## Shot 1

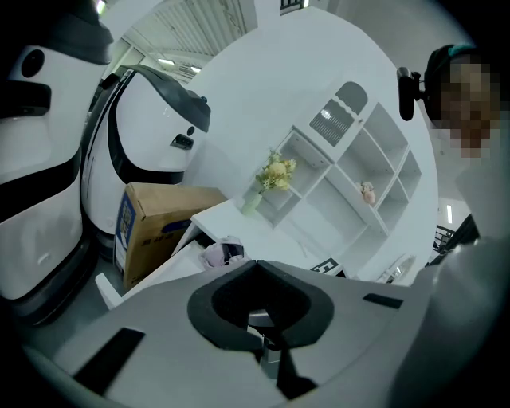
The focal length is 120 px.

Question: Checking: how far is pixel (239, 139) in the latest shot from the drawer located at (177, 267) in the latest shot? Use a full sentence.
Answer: The direct distance between pixel (239, 139) in the latest shot and the drawer located at (177, 267) in the latest shot works out to 0.922 meters.

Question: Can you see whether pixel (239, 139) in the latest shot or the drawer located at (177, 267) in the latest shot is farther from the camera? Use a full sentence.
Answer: Of pixel (239, 139) in the latest shot and the drawer located at (177, 267) in the latest shot, the camera is farther from pixel (239, 139) in the latest shot.

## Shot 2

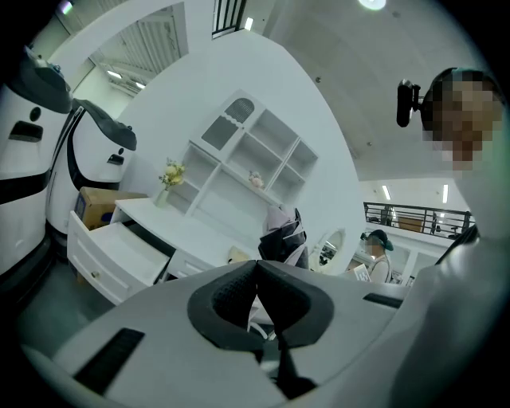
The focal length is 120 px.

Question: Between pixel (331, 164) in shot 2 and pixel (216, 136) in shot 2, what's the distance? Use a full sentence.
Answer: A string stretched from pixel (331, 164) in shot 2 to pixel (216, 136) in shot 2 would measure 1.590 meters.

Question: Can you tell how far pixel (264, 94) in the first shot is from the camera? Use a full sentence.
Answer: From the lens, pixel (264, 94) in the first shot is about 0.791 meters away.

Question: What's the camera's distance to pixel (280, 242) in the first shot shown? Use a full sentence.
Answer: Pixel (280, 242) in the first shot shown has a depth from the camera of 0.646 meters.

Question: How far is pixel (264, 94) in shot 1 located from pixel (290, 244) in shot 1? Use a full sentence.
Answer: The distance from pixel (264, 94) in shot 1 to pixel (290, 244) in shot 1 is 1.176 meters.

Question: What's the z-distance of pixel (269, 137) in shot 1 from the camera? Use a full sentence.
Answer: The estimated depth of pixel (269, 137) in shot 1 from the camera is 0.856 meters.

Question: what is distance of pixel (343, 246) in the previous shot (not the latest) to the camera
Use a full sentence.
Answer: The depth at pixel (343, 246) in the previous shot (not the latest) is 0.916 meters.

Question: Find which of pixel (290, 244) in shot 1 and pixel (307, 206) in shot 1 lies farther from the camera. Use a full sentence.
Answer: For pixel (290, 244) in shot 1 versus pixel (307, 206) in shot 1, the deeper object is pixel (307, 206) in shot 1.

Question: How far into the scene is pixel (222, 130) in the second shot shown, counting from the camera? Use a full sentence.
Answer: The camera is separated from pixel (222, 130) in the second shot shown by 0.866 meters.

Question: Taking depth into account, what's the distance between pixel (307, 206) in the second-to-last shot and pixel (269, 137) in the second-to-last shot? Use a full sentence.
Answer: A string stretched from pixel (307, 206) in the second-to-last shot to pixel (269, 137) in the second-to-last shot would measure 0.612 meters.

